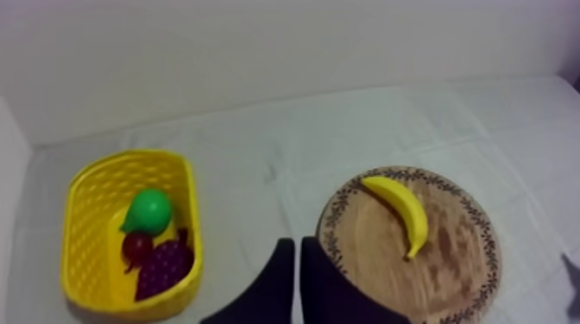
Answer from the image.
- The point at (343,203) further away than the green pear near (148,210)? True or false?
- True.
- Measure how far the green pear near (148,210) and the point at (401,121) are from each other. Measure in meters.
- ~0.514 m
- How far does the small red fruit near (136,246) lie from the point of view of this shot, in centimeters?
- Estimated at 42.6 cm.
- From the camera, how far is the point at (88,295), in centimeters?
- Somewhere near 34.0 cm.
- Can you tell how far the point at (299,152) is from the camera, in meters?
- It's roughly 0.611 m from the lens.
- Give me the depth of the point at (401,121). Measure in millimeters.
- 668 mm or so.
